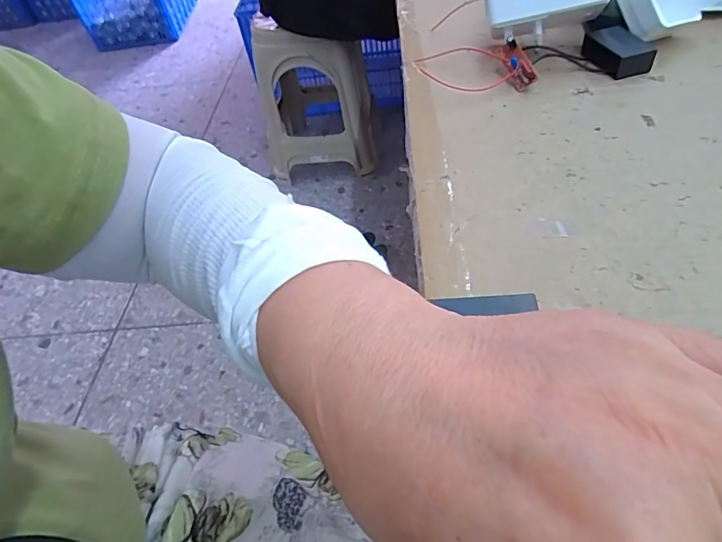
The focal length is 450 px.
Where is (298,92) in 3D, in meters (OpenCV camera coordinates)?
(-0.236, -0.687, 1.741)

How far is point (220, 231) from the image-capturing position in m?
0.188

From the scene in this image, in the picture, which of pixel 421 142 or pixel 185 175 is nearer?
pixel 185 175

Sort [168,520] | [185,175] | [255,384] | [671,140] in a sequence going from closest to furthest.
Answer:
[185,175]
[671,140]
[168,520]
[255,384]

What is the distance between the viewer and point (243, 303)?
0.150 meters

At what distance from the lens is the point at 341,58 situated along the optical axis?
1.241m

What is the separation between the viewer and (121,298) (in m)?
1.335

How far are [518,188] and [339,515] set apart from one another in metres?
0.256

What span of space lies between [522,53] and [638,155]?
12.4 centimetres

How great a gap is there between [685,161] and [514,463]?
0.257 meters

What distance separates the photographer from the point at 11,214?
7.44 inches

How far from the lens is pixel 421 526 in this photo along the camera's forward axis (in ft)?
0.292

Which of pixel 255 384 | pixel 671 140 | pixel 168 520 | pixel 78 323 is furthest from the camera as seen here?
pixel 78 323

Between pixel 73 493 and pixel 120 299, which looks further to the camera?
pixel 120 299

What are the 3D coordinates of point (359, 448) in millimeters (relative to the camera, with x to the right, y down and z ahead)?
(0, 40, 104)

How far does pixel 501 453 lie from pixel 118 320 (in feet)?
4.596

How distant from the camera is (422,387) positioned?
0.103 meters

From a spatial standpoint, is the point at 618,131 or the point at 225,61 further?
the point at 225,61

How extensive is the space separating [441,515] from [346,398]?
0.035 metres

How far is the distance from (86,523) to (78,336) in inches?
45.35

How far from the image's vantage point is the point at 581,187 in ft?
0.820

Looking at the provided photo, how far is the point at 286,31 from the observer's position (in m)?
1.230

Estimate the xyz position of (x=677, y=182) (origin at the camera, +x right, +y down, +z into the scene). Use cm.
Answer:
(17.7, -5.0, 24.1)
